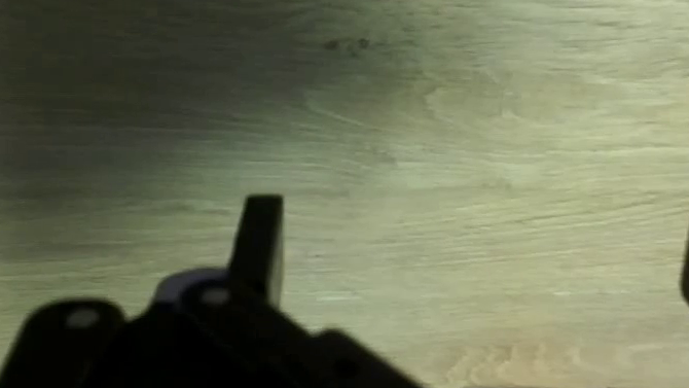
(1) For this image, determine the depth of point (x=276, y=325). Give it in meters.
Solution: 0.109
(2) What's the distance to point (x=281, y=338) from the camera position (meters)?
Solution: 0.102
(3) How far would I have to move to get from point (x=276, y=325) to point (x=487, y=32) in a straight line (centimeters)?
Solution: 14.8
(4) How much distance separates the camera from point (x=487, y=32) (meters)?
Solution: 0.229
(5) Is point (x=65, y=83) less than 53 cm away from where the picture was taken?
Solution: yep
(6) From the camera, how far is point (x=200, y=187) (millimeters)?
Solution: 243
